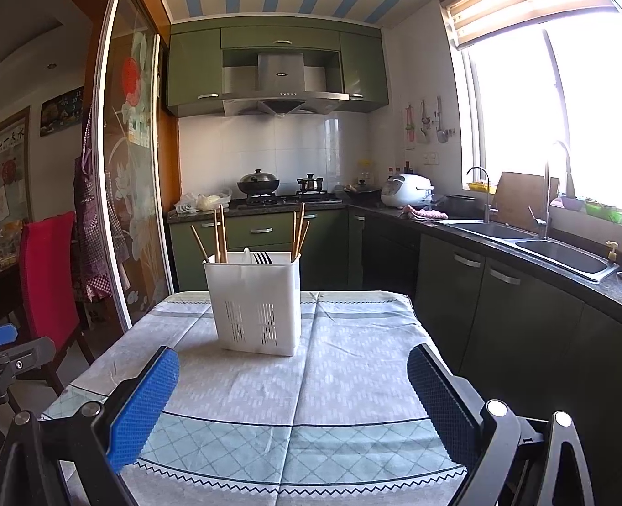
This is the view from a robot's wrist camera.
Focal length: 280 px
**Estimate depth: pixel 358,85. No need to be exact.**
199 cm

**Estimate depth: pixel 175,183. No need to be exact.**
211 cm

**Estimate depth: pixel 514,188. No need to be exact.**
114 cm

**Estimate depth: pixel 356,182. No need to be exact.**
258 cm

